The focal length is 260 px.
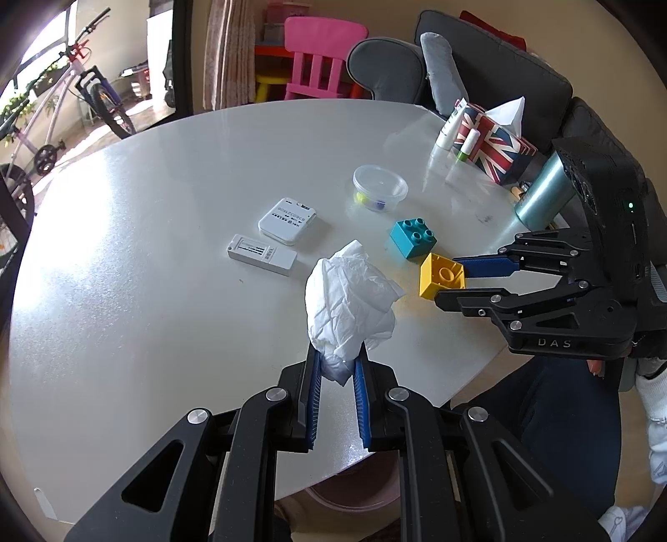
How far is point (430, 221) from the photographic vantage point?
274 mm

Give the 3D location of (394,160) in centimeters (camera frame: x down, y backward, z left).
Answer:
(-17.6, -33.3, -8.2)

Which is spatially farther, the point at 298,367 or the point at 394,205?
the point at 394,205

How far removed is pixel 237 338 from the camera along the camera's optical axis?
169 millimetres

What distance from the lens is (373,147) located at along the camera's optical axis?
0.344m

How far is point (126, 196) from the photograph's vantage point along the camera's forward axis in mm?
216

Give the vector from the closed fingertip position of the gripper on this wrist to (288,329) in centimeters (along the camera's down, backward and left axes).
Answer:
(-0.1, -4.9, 3.5)

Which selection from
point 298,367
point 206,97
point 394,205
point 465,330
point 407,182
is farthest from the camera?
point 206,97

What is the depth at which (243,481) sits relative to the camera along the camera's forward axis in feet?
0.144

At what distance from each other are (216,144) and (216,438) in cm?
35.6

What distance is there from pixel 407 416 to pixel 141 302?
0.205m

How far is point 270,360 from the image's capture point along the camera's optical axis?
166 millimetres

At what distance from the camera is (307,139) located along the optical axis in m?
0.326

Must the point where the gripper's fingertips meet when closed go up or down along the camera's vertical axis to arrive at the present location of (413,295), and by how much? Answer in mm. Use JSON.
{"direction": "up", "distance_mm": 24}

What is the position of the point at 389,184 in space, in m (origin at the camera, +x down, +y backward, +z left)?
(-0.107, -0.261, -0.057)

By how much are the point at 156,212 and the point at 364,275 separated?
0.771 feet

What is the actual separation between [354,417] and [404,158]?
351 millimetres

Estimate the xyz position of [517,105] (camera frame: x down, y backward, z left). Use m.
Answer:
(-0.330, -0.298, -0.335)

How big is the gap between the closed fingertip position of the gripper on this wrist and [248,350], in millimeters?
71

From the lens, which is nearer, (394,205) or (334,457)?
(334,457)

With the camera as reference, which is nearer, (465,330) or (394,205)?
(465,330)

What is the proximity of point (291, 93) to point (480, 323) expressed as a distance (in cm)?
125.2

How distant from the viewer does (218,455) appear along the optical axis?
6.2 centimetres

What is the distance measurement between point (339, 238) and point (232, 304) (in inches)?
4.40

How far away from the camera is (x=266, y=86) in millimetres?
1032

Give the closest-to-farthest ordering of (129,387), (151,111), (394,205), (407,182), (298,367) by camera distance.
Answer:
(298,367) → (129,387) → (394,205) → (407,182) → (151,111)

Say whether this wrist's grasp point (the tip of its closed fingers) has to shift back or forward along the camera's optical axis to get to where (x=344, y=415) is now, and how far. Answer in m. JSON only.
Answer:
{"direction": "forward", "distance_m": 0.024}
